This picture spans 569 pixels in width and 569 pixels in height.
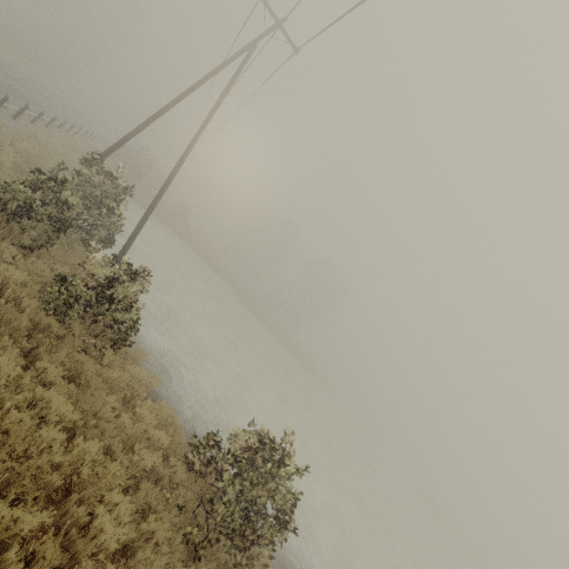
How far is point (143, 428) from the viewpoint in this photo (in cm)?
785

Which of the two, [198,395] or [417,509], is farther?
[417,509]

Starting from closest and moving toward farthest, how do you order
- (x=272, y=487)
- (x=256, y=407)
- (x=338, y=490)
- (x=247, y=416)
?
1. (x=272, y=487)
2. (x=247, y=416)
3. (x=256, y=407)
4. (x=338, y=490)

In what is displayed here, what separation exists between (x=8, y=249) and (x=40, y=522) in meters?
6.06

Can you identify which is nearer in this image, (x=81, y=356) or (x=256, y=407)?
(x=81, y=356)

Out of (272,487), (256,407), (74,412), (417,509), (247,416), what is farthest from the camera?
(417,509)

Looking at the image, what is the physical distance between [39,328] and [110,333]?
2409 mm

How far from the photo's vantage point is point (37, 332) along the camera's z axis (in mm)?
7579

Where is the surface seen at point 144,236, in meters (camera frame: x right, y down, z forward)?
(-10.04, -3.52, 26.16)

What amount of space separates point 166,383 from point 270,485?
5.75 m

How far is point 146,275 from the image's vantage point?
9.10 meters

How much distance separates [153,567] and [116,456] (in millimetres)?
1909

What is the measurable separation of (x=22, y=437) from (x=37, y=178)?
689 cm

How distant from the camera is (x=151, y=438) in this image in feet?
27.0

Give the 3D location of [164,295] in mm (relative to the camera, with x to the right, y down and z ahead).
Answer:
(-6332, 476, 19549)

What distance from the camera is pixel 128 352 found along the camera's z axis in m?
11.1

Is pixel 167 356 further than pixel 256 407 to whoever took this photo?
No
